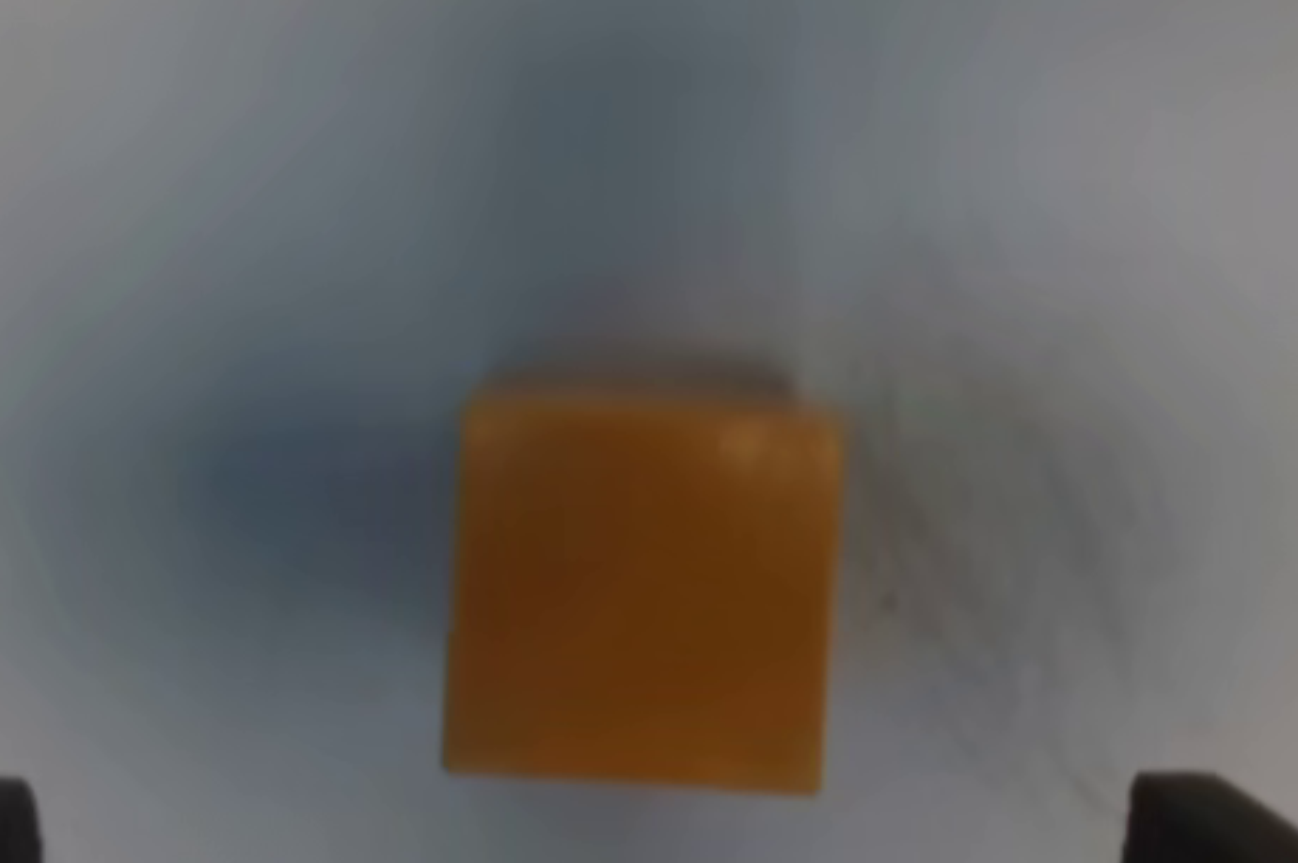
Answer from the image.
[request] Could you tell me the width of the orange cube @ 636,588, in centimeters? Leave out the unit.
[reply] 4.3
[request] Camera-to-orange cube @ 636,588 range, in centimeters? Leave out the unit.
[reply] 19.3
